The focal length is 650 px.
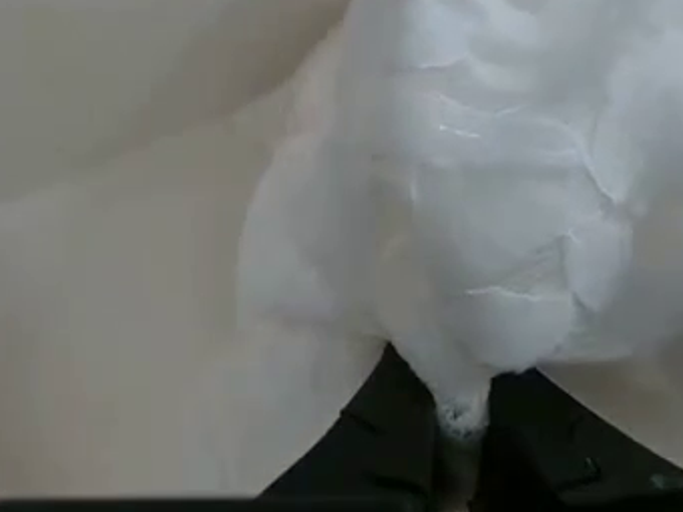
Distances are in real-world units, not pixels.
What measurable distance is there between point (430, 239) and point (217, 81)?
190 mm

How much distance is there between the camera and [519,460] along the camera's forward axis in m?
0.06

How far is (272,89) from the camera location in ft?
0.89

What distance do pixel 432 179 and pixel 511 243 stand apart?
1.4 centimetres

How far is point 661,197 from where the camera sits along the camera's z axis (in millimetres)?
94

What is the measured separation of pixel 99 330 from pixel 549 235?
0.21 metres

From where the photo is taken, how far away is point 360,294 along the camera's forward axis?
105 millimetres

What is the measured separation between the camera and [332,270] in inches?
4.30

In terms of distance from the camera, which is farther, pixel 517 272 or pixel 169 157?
pixel 169 157

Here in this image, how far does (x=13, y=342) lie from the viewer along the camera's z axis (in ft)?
0.86

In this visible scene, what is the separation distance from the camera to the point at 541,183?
89mm

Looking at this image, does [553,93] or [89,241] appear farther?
[89,241]

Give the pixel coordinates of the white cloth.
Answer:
(615, 262)

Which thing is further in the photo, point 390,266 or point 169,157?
point 169,157

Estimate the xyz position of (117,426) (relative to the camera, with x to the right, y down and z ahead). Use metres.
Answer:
(-0.082, 0.063, 0.247)

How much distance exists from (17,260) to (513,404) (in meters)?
0.25

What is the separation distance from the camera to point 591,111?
3.60 inches

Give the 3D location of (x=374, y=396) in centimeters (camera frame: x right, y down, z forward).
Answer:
(0.4, 1.7, 7.8)
